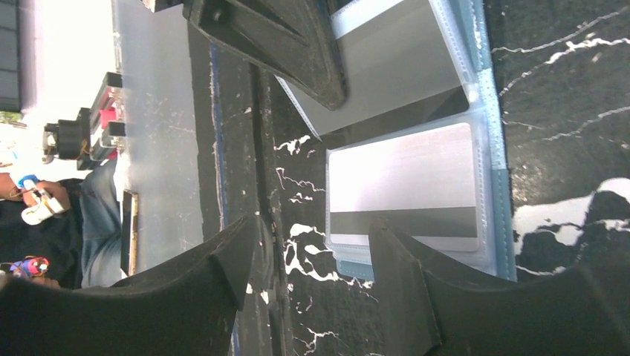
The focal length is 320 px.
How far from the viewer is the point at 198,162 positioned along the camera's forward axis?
378mm

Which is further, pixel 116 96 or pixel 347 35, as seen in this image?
pixel 116 96

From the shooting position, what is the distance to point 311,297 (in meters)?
0.233

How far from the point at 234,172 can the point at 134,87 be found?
17.04 inches

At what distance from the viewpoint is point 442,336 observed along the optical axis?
0.065m

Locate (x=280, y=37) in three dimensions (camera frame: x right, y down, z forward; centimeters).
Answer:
(-1.7, -6.9, 15.4)

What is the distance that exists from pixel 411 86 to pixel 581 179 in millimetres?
77

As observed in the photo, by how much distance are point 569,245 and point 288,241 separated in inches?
7.02

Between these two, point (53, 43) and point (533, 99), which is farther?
point (53, 43)

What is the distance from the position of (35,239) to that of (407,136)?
1137mm

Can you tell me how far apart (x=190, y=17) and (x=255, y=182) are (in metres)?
0.163

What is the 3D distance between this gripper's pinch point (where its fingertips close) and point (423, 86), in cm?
8.2

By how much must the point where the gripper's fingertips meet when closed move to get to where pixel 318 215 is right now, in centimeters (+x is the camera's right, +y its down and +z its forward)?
(0.4, 0.5, 7.7)

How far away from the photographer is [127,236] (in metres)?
0.620

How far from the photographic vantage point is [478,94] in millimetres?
144

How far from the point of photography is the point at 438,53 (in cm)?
13.8

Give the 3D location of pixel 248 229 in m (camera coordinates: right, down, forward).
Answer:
(-0.028, 0.021, 0.137)

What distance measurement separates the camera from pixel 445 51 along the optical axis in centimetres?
13.6

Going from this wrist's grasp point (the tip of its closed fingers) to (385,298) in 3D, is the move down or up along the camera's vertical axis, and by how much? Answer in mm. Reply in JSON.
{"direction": "down", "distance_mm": 23}

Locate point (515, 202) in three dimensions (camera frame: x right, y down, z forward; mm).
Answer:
(84, 9, 134)

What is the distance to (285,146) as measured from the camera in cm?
25.4

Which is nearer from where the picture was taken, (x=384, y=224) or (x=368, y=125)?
(x=384, y=224)

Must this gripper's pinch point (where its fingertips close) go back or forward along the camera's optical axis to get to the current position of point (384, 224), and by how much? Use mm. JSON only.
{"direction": "back", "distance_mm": 21}

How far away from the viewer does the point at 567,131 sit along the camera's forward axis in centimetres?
12.1

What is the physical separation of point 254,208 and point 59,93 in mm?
2135

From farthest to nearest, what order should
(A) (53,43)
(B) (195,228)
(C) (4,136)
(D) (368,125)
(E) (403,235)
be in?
(A) (53,43) > (C) (4,136) > (B) (195,228) > (D) (368,125) > (E) (403,235)

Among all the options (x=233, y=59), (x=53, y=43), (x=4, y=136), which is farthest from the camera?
(x=53, y=43)
